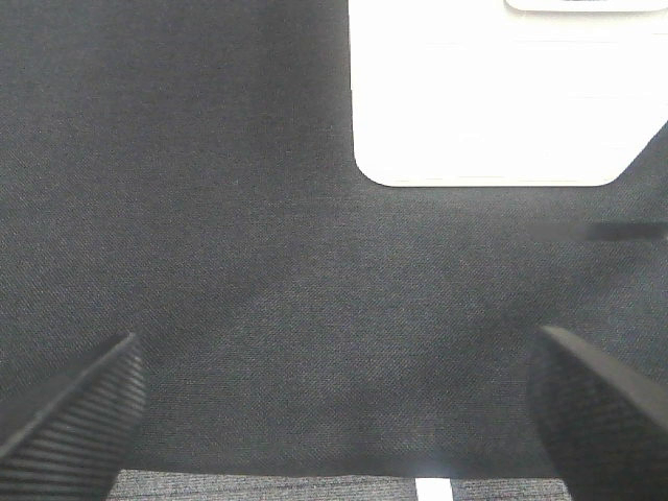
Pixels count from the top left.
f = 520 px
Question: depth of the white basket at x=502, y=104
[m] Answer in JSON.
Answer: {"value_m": 0.325}

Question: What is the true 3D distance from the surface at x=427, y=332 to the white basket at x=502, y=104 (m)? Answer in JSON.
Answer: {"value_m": 0.152}

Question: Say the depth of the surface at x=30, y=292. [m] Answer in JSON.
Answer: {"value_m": 0.356}

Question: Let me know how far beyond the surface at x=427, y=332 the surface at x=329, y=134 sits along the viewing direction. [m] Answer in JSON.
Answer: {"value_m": 0.092}

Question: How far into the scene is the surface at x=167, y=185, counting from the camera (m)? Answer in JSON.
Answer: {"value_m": 0.406}

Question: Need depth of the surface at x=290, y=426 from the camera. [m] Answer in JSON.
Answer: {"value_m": 0.313}

